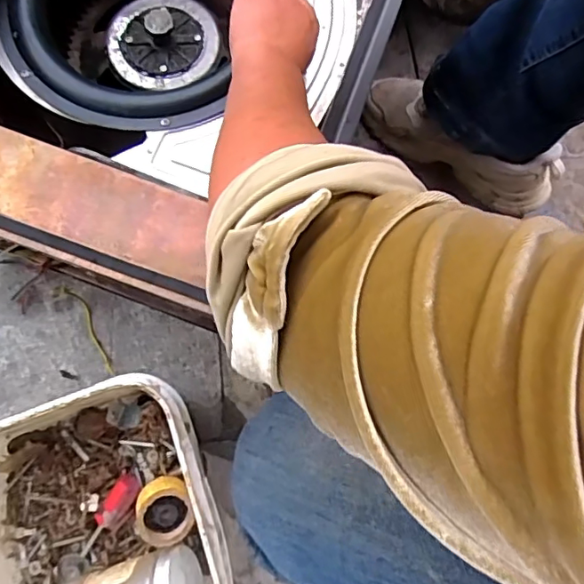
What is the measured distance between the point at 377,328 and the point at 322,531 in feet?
0.874

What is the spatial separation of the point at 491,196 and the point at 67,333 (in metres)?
0.543

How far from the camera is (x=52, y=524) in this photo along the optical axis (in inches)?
21.52

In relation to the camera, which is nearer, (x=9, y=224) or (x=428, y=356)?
(x=428, y=356)

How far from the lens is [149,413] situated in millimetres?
507

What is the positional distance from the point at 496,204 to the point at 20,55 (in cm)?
56.6

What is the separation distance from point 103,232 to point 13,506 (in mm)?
312

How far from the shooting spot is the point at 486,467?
0.139 meters

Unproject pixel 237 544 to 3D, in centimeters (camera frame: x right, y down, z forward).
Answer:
(-5.4, 23.2, 56.9)

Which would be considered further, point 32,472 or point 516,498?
point 32,472

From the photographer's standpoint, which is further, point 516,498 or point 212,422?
point 212,422

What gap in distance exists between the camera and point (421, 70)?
700mm

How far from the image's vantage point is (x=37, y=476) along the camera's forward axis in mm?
556

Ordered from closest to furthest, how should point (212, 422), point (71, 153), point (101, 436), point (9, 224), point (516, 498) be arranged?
point (516, 498), point (9, 224), point (71, 153), point (101, 436), point (212, 422)

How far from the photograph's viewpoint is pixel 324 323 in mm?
177

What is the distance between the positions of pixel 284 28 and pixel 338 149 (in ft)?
0.784

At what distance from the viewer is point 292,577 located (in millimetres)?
415

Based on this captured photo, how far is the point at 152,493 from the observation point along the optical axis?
0.498 meters

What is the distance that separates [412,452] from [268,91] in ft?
0.739

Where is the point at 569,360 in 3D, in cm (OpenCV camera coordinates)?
(6.0, 1.3, 12.5)

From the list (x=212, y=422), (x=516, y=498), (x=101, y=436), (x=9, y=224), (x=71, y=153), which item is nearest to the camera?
(x=516, y=498)

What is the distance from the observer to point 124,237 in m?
0.412

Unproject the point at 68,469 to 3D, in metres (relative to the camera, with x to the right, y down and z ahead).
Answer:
(-0.216, 0.162, 0.550)
